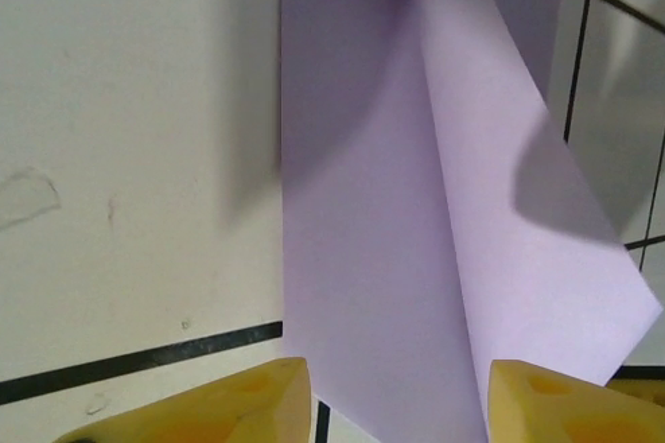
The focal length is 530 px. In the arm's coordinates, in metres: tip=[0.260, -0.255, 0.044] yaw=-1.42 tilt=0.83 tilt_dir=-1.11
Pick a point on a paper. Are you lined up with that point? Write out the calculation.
Paper: pixel (440, 210)
Going straight down, the gripper lands at: (284, 320)
Error right in the picture ≈ 0.052 m
Error up in the picture ≈ 0.015 m
Picture right, in the arm's axes = (cos(yaw), sin(yaw)) = (cos(-1.42), sin(-1.42)) = (0.150, -0.989)
Picture up, in the arm's axes = (-sin(yaw), cos(yaw)) = (0.989, 0.150)
Move = error right · picture right + error up · picture up = 0.052 · (0.150, -0.989) + 0.015 · (0.989, 0.150) = (0.023, -0.049) m
Target = tip + move = (0.260, -0.255) + (0.023, -0.049) = (0.283, -0.304) m
Length of the move = √(0.023² + (-0.049)²) = 0.054 m
Lined up (within 0.02 m)? 0.054 ≥ 0.02, so no
